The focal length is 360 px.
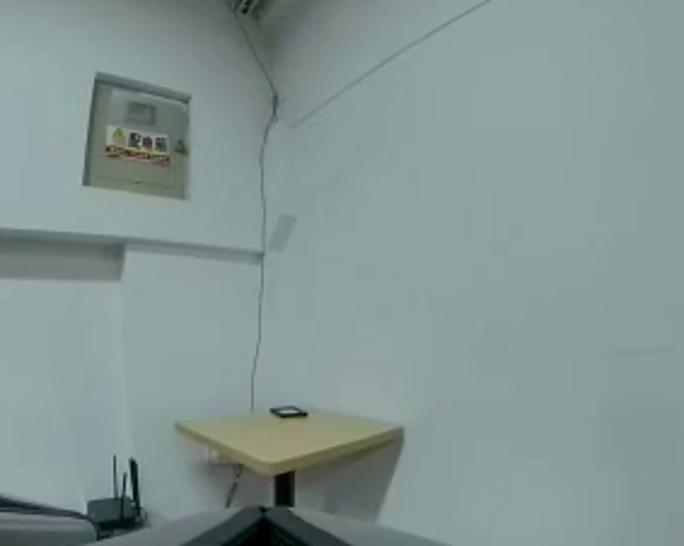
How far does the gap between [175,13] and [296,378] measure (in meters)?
1.891

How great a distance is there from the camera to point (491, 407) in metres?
0.995

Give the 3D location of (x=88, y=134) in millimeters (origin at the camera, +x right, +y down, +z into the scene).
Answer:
(-965, -582, 1198)

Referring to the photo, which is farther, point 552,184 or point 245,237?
point 245,237

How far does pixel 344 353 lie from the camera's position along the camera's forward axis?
1.404 meters

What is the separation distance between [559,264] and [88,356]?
1572 millimetres

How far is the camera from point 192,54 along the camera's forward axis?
157.1cm

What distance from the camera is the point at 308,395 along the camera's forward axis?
4.992 feet

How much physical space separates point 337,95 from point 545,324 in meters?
1.221

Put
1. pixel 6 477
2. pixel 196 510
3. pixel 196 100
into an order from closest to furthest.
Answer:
pixel 6 477, pixel 196 510, pixel 196 100

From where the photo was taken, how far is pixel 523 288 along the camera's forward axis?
3.232 ft

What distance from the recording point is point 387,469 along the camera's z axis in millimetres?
1200

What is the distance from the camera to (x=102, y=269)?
4.071 feet

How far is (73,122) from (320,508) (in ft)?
6.224

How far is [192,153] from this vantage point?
4.871 ft

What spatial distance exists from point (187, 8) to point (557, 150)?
1809 millimetres

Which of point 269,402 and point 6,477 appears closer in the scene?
point 6,477

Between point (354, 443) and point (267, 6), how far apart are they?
2.228 meters

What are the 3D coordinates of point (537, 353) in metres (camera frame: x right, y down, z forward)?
(0.531, 0.203, 0.932)

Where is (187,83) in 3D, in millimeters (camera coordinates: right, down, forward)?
(-681, -902, 1526)

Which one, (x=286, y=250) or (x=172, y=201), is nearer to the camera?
(x=172, y=201)

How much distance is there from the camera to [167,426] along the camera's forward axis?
4.030ft

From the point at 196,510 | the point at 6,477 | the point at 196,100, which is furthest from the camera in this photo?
the point at 196,100
